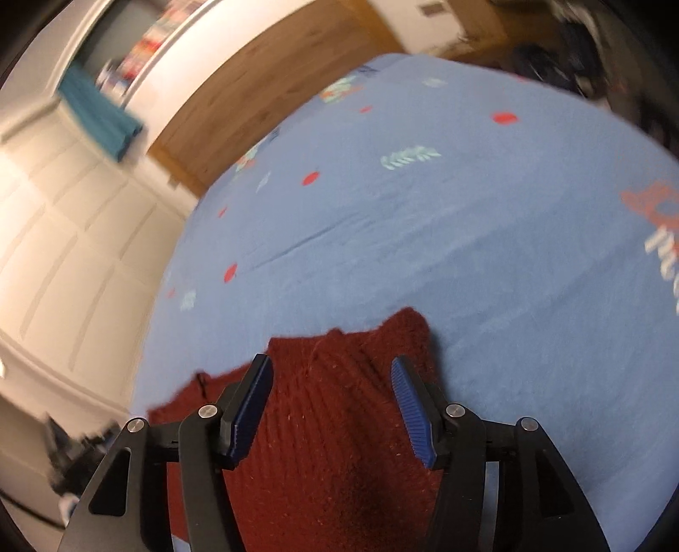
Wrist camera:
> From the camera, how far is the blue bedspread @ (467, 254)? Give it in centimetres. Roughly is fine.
22 centimetres.
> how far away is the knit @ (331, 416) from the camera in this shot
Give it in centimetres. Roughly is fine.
18 centimetres.
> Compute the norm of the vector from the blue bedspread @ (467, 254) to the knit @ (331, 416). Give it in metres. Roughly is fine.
My estimate is 0.18 metres.
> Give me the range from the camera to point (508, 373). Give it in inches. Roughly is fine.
Depth: 6 inches.
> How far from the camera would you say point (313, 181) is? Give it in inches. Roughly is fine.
I'd say 19 inches.
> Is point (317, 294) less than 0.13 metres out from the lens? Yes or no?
No
